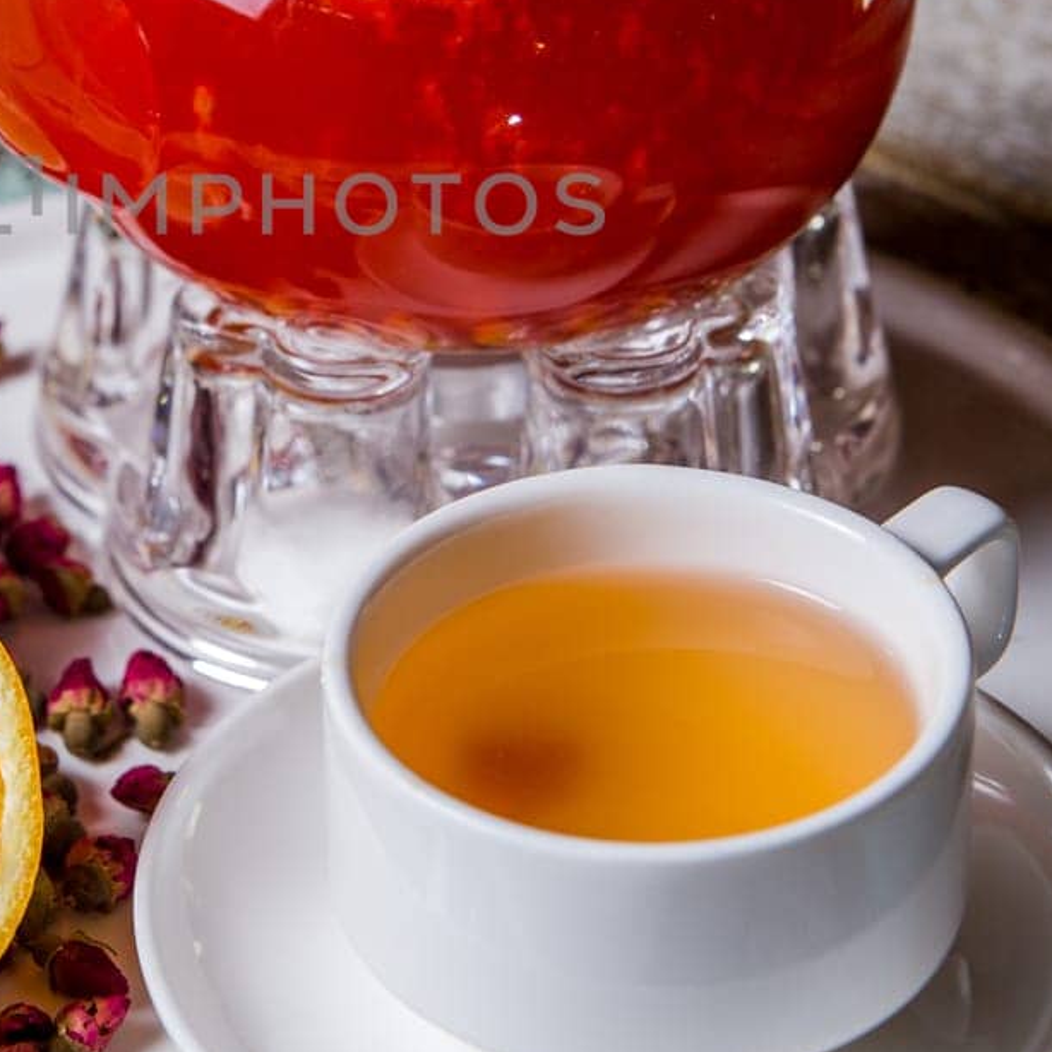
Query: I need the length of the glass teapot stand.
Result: approx. 135 mm
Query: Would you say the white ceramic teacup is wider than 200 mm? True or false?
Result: false
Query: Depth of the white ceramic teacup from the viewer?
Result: approx. 563 mm
